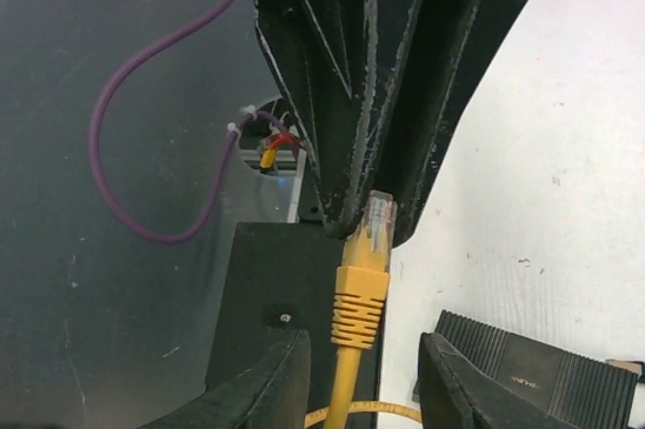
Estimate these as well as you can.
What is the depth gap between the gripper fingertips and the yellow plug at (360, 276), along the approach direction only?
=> Approx. 8 millimeters.
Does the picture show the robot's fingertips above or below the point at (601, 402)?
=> Above.
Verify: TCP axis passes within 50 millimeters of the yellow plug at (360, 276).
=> Yes.
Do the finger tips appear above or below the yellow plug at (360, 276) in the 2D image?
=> Below.
